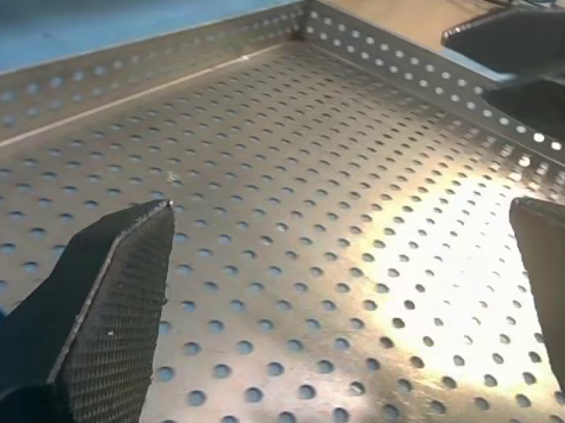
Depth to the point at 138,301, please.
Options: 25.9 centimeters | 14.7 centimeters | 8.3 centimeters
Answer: 8.3 centimeters
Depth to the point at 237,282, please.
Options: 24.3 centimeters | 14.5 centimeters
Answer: 24.3 centimeters
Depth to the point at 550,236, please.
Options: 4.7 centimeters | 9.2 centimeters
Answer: 9.2 centimeters
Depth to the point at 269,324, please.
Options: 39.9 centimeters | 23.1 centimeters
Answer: 23.1 centimeters
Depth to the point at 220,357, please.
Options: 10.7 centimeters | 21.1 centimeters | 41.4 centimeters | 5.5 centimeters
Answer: 21.1 centimeters
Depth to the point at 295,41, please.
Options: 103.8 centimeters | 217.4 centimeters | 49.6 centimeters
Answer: 49.6 centimeters
